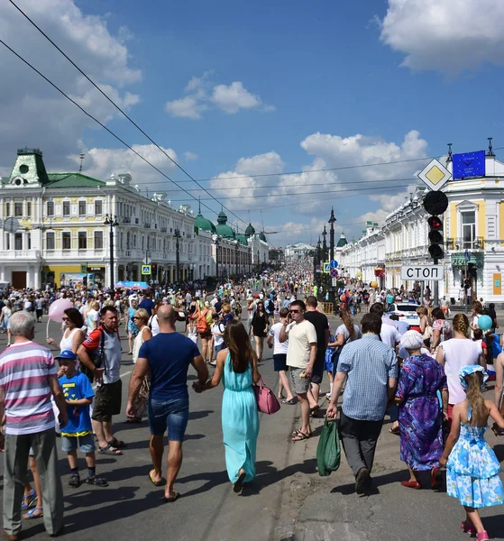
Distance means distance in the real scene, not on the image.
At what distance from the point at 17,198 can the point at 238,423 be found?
5734 centimetres

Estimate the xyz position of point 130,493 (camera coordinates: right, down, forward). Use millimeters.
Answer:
(-1234, 2262, 5484)

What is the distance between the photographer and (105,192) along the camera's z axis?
5519cm

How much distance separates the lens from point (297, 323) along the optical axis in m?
7.75

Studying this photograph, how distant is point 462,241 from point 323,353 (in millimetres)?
31326

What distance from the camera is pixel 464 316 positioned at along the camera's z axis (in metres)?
6.19

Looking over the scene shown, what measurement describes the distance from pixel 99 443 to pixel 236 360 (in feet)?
8.68

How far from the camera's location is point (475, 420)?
13.9 feet

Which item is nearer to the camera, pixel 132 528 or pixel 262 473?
pixel 132 528

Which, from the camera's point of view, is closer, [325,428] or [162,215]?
[325,428]

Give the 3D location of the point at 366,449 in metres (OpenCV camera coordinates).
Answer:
(1.13, 1.76, 5.33)

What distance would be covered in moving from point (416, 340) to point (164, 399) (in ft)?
8.52

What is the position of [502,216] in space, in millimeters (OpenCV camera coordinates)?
(16544, -3541, 35719)

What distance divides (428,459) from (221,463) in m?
2.43

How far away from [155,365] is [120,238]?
52554 mm

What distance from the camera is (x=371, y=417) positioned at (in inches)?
206

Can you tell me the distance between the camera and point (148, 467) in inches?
249

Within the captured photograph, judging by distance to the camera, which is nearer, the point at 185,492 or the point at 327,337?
the point at 185,492

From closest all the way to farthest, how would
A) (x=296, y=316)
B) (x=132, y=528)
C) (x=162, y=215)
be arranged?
(x=132, y=528) → (x=296, y=316) → (x=162, y=215)

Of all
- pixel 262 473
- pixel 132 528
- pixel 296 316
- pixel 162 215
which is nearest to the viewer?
pixel 132 528

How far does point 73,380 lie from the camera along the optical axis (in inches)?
221

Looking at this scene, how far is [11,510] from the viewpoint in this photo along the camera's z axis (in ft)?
14.5

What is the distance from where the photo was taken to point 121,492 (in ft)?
18.0
